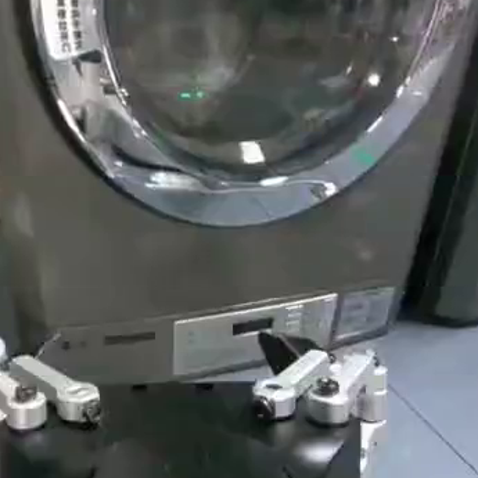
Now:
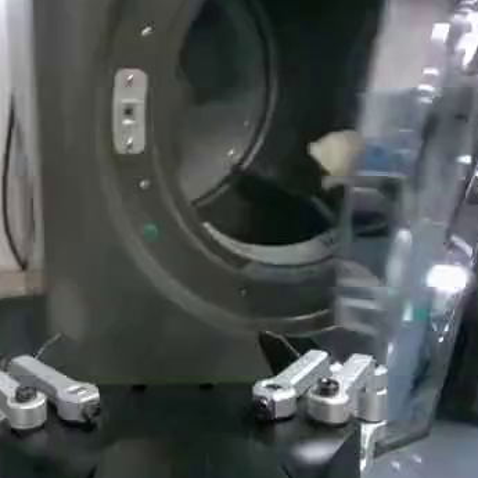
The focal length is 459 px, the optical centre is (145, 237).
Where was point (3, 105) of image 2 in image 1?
out of view
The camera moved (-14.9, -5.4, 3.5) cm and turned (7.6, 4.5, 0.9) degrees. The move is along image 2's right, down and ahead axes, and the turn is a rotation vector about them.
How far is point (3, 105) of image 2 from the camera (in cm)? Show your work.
Match in image 1: out of view, so can't triangulate
Estimated depth: about 134.2 cm
